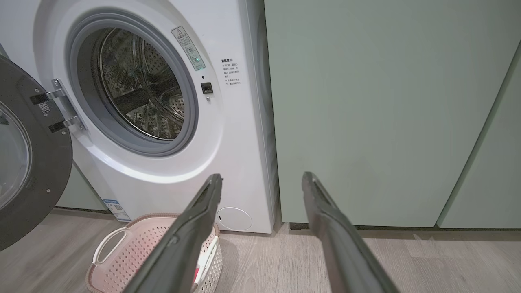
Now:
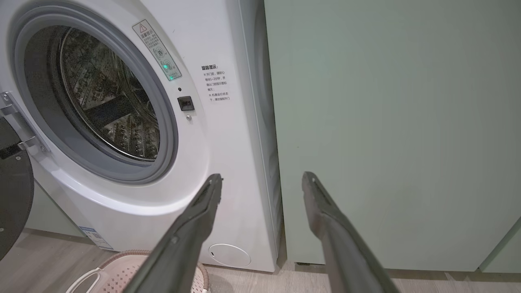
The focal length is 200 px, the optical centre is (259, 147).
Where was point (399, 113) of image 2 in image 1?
[358, 93]
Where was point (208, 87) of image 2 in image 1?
[225, 74]
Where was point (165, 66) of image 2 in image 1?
[193, 59]
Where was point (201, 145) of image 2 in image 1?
[216, 121]
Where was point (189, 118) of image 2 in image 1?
[209, 99]
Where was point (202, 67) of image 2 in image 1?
[222, 60]
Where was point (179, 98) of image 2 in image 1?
[202, 84]
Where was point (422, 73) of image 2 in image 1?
[371, 65]
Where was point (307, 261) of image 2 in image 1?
[298, 220]
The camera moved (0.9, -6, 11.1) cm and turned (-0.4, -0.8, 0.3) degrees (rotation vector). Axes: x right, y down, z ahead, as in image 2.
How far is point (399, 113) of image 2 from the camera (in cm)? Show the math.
Match in image 1: (358, 93)
Lens distortion: small
Without the rotation = (358, 93) rotated by (0.4, 0.8, -0.3) degrees = (361, 91)
Shift in x = 361 - 399 = -38 px
Pixels from centre = 361 - 259 = 102 px
Depth = (focal length * move right - pixels from centre * move ahead) / shift = (200 * 0.9 - 102 * 11.1) / (-38) = (180 - 1132.2) / (-38) = -952.2 / (-38) = 25.1 cm
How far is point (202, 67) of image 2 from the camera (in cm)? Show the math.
Match in image 1: (222, 60)
Lens distortion: small
Without the rotation = (222, 60) rotated by (0.4, 0.8, -0.3) degrees = (224, 59)
Shift in x = 224 - 202 = 22 px
Pixels from centre = 224 - 259 = -35 px
Depth = (focal length * move right - pixels from centre * move ahead) / shift = (200 * 0.9 - (-35) * 11.1) / 22 = (180 - (-388.5)) / 22 = 568.5 / 22 = 25.8 cm
